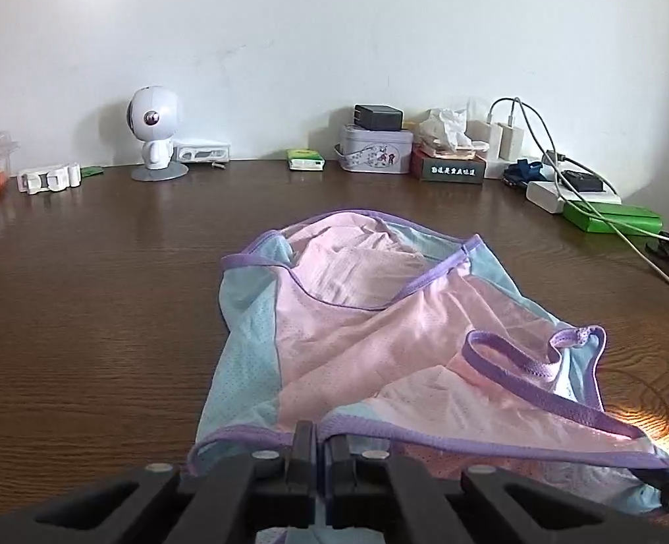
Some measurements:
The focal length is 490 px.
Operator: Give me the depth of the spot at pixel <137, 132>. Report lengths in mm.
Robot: Roughly 623 mm.
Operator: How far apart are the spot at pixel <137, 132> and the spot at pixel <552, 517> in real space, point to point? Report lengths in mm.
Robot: Roughly 673 mm.
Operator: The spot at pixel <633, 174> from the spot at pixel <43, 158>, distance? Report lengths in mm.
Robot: Roughly 1091 mm.
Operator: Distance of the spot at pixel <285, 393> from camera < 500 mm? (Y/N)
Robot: Y.
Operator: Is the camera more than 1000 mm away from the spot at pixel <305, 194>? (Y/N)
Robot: N.
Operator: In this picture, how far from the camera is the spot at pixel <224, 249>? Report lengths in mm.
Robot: Roughly 467 mm.
